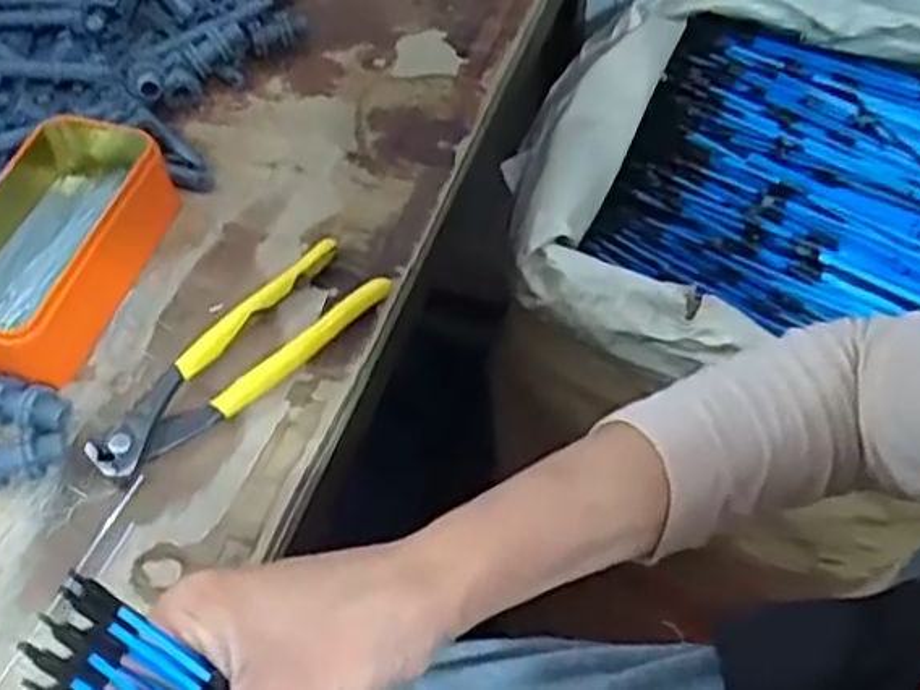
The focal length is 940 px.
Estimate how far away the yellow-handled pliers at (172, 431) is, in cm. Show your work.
Opposite edges: (122, 481), (379, 277)
Actual span across the view: about 16.2 cm
Span in the image = sqrt((379 - 122)^2 + (481 - 277)^2) = 328 px
Distance from the camera = focal length * actual span / span in the image = 940 * 16.2 / 328 = 46.4 cm
